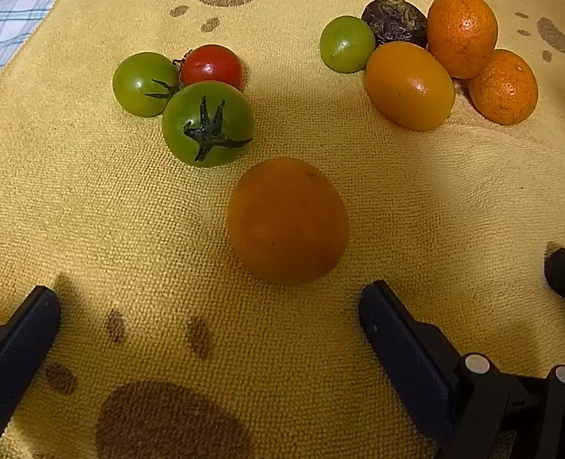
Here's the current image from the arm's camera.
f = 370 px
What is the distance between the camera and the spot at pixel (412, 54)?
Around 14.0 cm.
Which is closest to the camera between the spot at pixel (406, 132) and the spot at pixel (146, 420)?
The spot at pixel (146, 420).
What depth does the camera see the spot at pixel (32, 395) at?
Around 8.1 cm.
